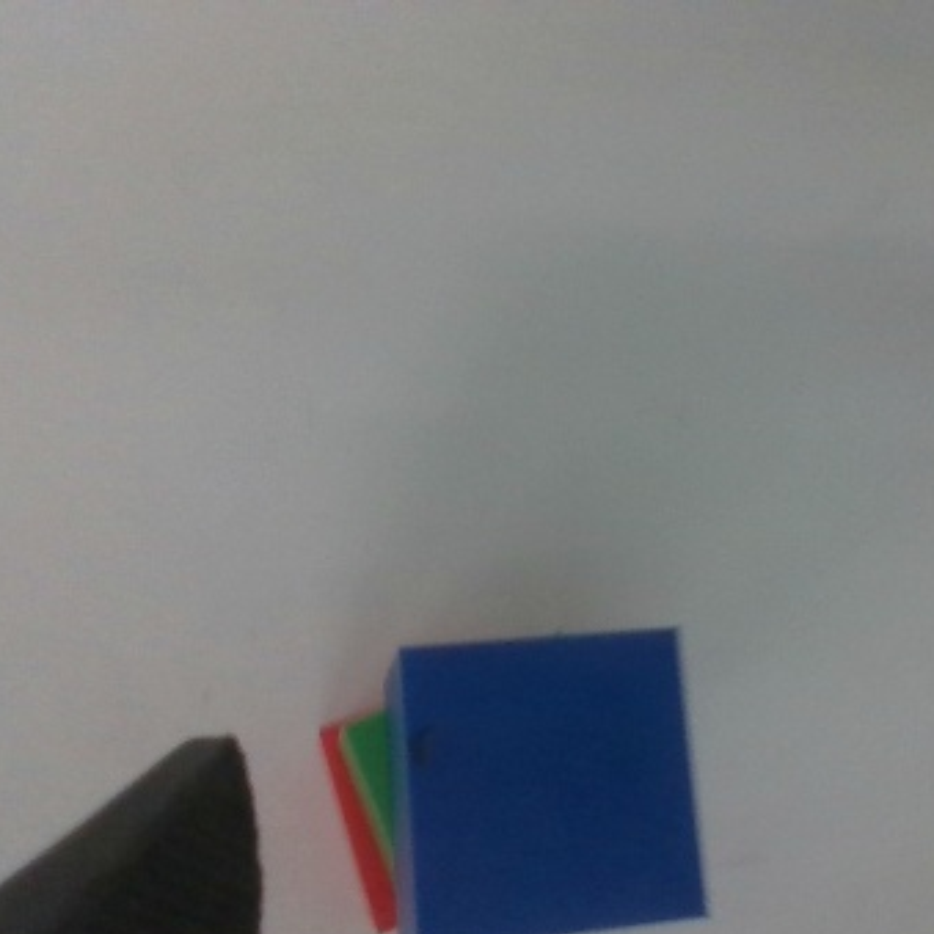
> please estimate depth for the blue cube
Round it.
Depth: 0.22 m.
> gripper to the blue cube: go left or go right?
left
